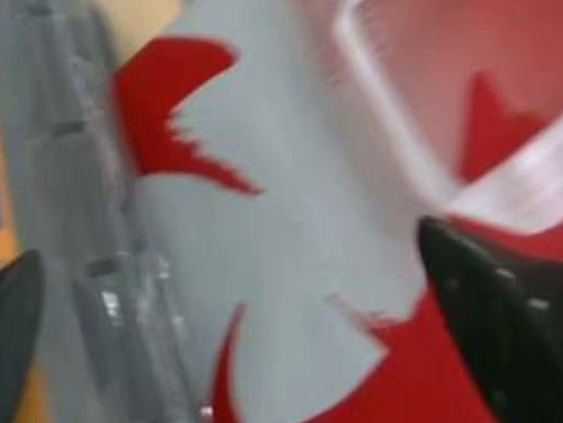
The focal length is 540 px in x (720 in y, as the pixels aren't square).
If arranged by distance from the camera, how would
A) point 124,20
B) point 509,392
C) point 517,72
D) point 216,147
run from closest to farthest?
point 509,392
point 517,72
point 216,147
point 124,20

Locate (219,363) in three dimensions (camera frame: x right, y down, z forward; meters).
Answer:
(-0.034, 0.062, 0.290)

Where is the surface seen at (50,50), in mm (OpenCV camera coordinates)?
(-148, -78, 327)

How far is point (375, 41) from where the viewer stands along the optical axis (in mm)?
284

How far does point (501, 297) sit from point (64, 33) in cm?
32.6

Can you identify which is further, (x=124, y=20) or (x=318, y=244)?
(x=124, y=20)

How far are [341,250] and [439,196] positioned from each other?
56 millimetres

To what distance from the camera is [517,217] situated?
0.730 ft

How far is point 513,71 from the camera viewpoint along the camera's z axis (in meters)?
0.257

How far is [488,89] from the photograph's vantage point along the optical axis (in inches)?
10.21

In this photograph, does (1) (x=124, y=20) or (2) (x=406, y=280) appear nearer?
(2) (x=406, y=280)

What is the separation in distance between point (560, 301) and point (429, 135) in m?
0.166

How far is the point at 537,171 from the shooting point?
222 millimetres

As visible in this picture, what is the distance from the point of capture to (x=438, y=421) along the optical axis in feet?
0.812

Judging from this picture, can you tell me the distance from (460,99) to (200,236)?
0.144m

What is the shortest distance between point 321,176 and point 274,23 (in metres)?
0.087

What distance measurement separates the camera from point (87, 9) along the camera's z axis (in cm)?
41.0

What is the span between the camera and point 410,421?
0.251 meters

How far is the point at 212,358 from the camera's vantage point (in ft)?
0.961

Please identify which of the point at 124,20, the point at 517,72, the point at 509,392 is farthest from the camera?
the point at 124,20

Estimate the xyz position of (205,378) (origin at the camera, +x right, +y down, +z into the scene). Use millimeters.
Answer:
(-42, 69, 294)

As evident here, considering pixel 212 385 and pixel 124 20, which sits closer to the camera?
pixel 212 385

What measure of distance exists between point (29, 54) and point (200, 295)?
14.9 cm
